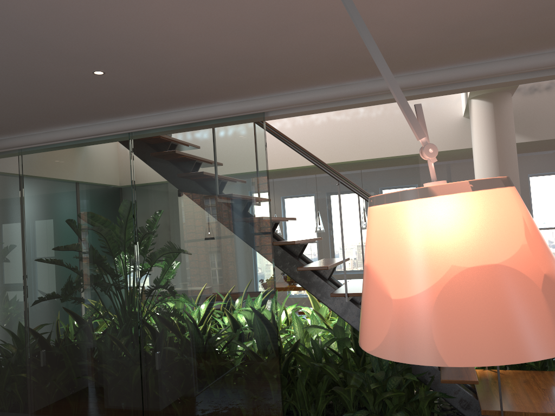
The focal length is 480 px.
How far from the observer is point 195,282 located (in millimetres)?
2920

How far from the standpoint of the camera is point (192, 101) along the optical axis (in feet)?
8.90

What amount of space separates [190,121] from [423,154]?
7.45 feet

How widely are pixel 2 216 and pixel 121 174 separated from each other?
1059 millimetres

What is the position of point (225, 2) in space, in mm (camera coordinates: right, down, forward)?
(-174, -682, 1594)

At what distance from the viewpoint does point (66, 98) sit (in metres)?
2.52

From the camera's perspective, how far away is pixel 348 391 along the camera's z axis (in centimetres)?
285

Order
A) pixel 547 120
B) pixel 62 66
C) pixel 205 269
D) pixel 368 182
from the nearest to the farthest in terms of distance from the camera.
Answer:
1. pixel 62 66
2. pixel 205 269
3. pixel 547 120
4. pixel 368 182

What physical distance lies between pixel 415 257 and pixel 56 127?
299 cm

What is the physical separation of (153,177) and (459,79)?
186 cm

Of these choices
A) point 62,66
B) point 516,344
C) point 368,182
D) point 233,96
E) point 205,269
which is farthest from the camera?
point 368,182

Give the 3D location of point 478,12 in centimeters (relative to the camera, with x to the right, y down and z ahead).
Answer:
(75, -73, 180)

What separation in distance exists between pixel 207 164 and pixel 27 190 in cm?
139

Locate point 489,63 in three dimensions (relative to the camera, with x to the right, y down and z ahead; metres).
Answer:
(1.04, -0.71, 2.35)

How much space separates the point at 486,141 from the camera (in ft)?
12.6

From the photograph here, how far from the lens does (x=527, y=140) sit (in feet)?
14.7

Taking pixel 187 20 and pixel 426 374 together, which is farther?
pixel 426 374

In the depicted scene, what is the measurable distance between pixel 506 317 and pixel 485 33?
5.72ft

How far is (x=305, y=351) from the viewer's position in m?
3.73

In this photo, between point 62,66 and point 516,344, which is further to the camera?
point 62,66

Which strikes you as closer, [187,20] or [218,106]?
[187,20]

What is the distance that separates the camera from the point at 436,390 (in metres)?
2.95

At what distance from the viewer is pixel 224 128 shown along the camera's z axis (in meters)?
2.89
